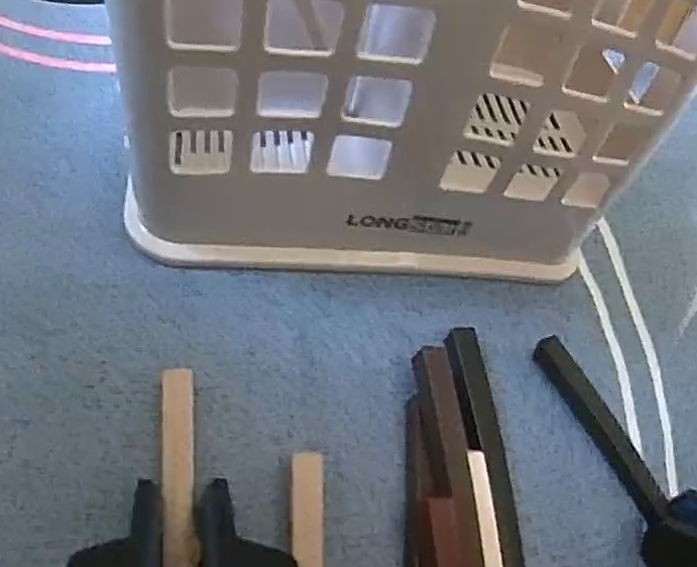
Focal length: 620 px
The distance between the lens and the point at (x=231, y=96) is 12 centimeters.
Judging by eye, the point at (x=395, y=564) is 12 centimeters from the camera.
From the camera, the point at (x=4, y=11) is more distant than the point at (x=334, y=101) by 5 centimeters.
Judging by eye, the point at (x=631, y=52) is 11 centimeters from the camera.
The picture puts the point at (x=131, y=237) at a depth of 15 centimeters.
